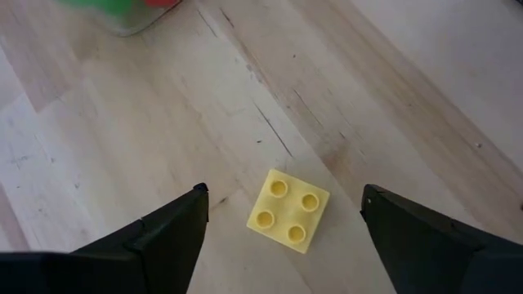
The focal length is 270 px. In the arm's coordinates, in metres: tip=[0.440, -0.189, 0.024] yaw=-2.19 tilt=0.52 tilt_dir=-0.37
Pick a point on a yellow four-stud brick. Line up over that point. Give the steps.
Yellow four-stud brick: pixel (288, 211)
Going straight down, the gripper lands at: (291, 194)
Gap right in the picture ≈ -0.001 m
Gap up in the picture ≈ -0.008 m
Picture right, in the arm's axes = (cos(yaw), sin(yaw)) = (cos(-2.19), sin(-2.19)) = (-0.580, -0.814)
Picture up, in the arm's axes = (-sin(yaw), cos(yaw)) = (0.814, -0.580)
Move = gap right · picture right + gap up · picture up = -0.001 · (-0.580, -0.814) + (-0.008) · (0.814, -0.580) = (-0.006, 0.005) m
Target = tip + move = (0.440, -0.189) + (-0.006, 0.005) = (0.434, -0.184) m
Distance to move = √((-0.006)² + 0.005²) = 0.008 m
Lined up to begin with (within 0.02 m)? 0.008 < 0.02, so yes
